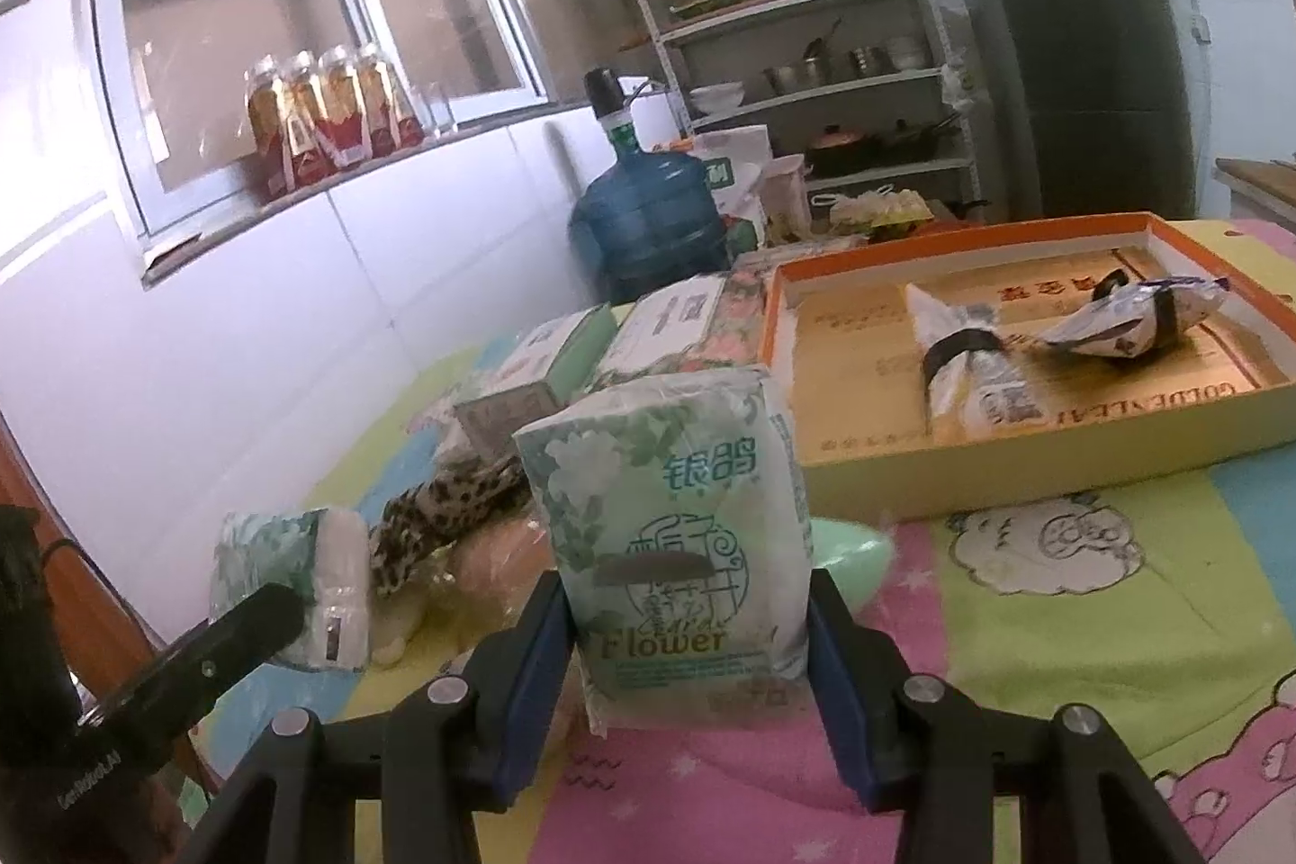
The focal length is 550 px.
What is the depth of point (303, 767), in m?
0.052
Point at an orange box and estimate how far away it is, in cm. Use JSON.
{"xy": [891, 457], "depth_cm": 17.5}
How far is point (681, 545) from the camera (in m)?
0.101
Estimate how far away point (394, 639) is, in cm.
21.6
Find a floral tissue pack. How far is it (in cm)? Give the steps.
Position in the image: (666, 482)
Opposite edges: (565, 587), (809, 521)
Apparent size = √((809 - 565)² + (587 - 521)²) = 253 px
Real size ≈ 5.0 cm
Depth = focal length · real size / apparent size = 550 · 5.0 / 253 = 10.9 cm
